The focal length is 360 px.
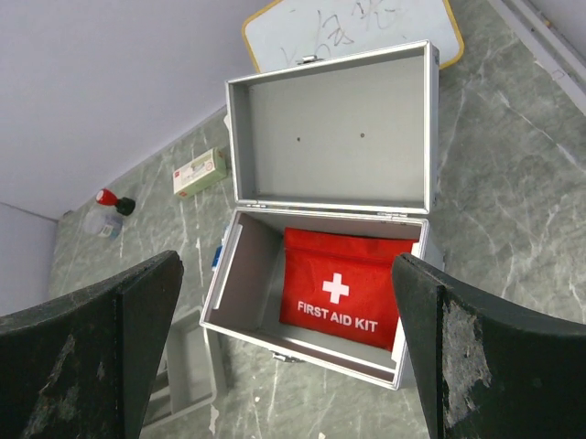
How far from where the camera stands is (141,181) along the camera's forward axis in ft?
2.768

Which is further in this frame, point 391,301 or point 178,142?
point 178,142

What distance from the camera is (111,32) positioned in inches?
24.41

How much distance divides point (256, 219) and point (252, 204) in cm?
3.6

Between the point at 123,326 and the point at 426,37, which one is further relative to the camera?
the point at 426,37

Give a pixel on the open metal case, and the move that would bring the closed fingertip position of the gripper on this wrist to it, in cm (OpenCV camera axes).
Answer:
[330,137], offset (4.0, -11.1, 27.8)

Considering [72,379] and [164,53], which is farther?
[164,53]

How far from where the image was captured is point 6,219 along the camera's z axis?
908mm

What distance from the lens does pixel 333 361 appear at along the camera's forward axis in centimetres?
36.7

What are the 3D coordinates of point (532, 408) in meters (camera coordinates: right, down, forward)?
(0.043, 0.036, 0.066)

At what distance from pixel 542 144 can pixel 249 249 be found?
1.284 ft

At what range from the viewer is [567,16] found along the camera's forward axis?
1.555 ft

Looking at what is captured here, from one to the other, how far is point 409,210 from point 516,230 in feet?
0.502

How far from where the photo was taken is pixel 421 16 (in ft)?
1.664

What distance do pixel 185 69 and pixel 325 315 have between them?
555 millimetres

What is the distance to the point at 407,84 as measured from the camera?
36.0 centimetres

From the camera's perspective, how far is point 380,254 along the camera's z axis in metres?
0.419

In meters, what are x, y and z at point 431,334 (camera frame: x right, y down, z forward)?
(0.040, 0.036, 0.109)
